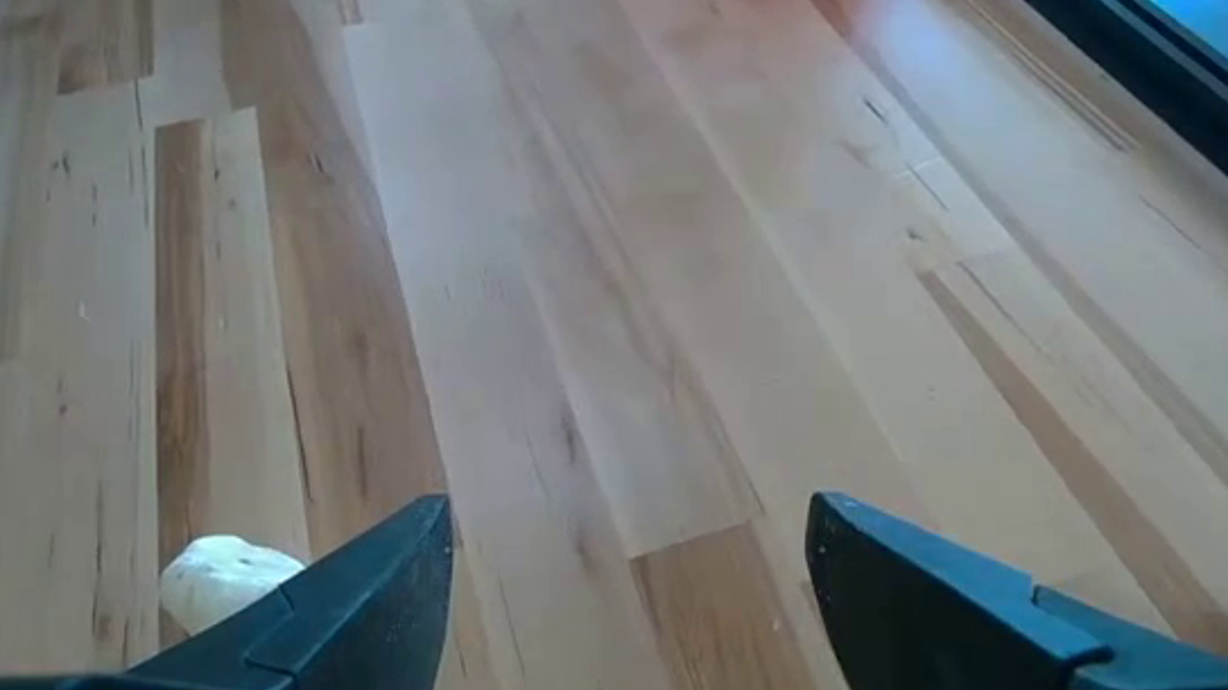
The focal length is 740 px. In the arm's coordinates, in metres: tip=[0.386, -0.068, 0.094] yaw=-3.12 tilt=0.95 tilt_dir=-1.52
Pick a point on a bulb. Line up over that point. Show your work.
Bulb: pixel (225, 584)
Spot straight below the gripper: (631, 683)
Offset right in the picture ≈ -0.101 m
Offset up in the picture ≈ 0.017 m
Picture right, in the arm's axes = (cos(yaw), sin(yaw)) = (cos(-3.12), sin(-3.12)) = (-1.000, -0.022)
Picture up, in the arm's axes = (-sin(yaw), cos(yaw)) = (0.022, -1.000)
Move = offset right * picture right + offset up * picture up = -0.101 * (-1.000, -0.022) + 0.017 * (0.022, -1.000) = (0.101, -0.015) m
New position = tip + move = (0.386, -0.068) + (0.101, -0.015) = (0.487, -0.083) m
Length of the move = sqrt(0.101^2 + (-0.015)^2) = 0.102 m
Lined up already (within 0.02 m)? 0.102 >= 0.02, so no
